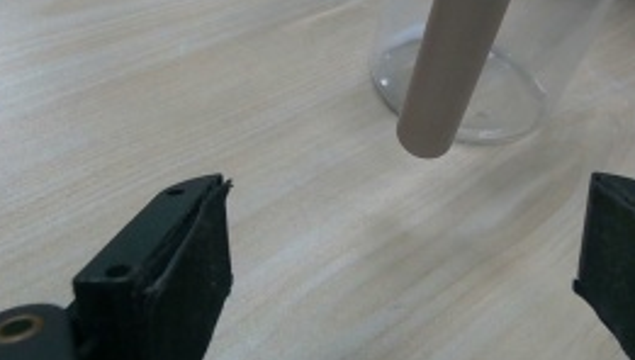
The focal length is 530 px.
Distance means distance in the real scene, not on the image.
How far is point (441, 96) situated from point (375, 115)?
63mm

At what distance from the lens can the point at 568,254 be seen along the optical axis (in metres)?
0.17

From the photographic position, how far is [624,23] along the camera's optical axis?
27.3 centimetres

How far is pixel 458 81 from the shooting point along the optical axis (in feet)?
0.47

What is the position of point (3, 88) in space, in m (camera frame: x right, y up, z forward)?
(-0.112, 0.033, 0.199)

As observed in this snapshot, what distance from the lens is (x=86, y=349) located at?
0.224 feet

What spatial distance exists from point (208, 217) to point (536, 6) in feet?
0.40

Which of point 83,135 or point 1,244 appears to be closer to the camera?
point 1,244

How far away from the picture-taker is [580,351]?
150 mm

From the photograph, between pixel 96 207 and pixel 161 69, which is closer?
pixel 96 207

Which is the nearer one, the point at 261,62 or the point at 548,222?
the point at 548,222

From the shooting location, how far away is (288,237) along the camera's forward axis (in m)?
0.17

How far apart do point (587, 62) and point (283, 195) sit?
6.71 inches

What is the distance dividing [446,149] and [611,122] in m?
0.11

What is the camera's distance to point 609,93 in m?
0.23

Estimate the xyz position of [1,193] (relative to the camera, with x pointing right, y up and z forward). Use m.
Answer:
(-0.096, -0.004, 0.170)

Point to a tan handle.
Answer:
(458,32)

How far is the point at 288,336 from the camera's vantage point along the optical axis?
14.7 centimetres
